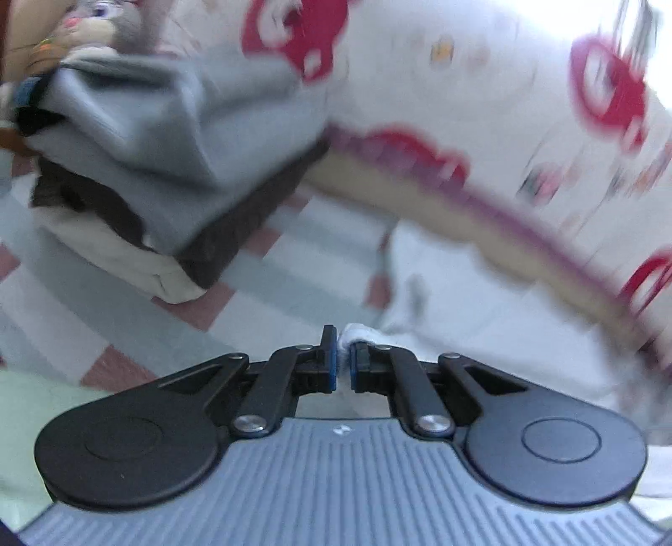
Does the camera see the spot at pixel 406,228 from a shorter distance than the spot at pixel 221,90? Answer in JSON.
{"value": false}

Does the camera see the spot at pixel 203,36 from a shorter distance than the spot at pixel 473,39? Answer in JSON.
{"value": false}

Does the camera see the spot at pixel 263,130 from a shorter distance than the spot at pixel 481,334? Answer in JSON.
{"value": true}

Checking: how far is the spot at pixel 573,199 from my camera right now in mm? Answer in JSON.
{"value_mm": 459}

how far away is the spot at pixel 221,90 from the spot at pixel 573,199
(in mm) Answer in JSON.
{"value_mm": 595}

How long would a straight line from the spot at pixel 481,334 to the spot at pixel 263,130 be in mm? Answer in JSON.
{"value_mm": 351}

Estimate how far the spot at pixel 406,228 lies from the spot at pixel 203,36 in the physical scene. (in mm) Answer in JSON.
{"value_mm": 537}

